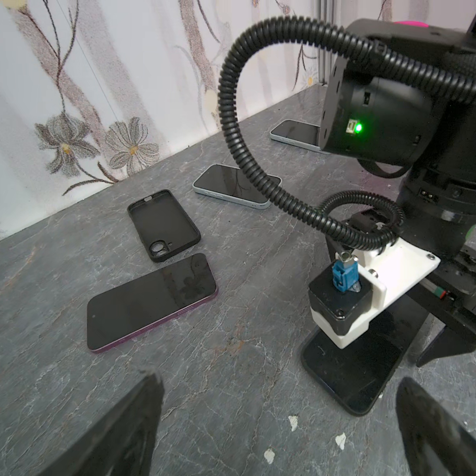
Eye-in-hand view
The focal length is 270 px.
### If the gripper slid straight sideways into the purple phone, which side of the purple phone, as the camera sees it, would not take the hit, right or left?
left

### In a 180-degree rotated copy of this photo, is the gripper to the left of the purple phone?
yes

